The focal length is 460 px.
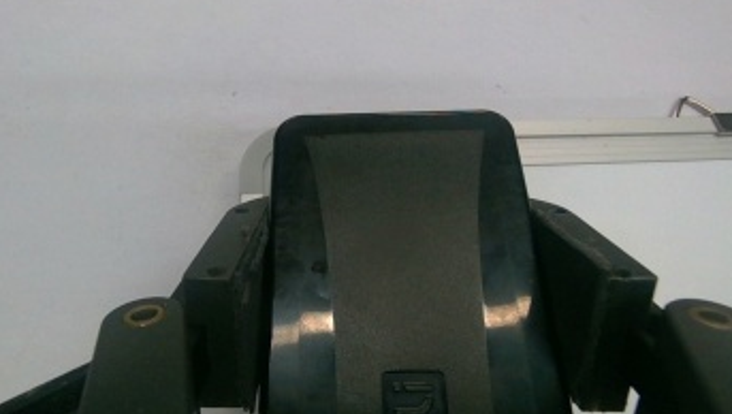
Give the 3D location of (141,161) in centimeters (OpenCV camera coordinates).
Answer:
(-7.4, -1.5, 15.1)

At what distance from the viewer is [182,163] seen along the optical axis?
0.500ft

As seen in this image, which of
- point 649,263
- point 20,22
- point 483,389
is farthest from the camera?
point 20,22

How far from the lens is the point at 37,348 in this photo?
120 millimetres

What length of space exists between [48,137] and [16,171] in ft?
0.049

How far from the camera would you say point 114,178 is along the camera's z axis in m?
0.146

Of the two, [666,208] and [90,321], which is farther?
[666,208]

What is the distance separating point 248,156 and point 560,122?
10.6cm

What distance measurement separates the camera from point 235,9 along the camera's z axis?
188 mm

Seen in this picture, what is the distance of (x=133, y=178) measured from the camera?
147mm

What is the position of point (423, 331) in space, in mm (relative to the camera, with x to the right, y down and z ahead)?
(9, 21, 76)

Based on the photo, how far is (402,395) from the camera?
71 millimetres

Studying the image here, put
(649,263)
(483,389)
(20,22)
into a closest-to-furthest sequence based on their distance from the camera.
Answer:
(483,389) → (649,263) → (20,22)

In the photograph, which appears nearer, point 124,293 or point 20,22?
point 124,293

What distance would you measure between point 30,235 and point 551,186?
16.5cm

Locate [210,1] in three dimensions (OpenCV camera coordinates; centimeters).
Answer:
(-6.3, -8.3, 18.8)

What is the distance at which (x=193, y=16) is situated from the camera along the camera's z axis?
183mm

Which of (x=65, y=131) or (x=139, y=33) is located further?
(x=139, y=33)

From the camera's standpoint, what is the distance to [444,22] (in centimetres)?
19.9

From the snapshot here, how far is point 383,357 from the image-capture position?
0.242 ft

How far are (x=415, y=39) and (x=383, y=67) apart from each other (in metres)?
0.021

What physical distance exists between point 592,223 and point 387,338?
106 mm
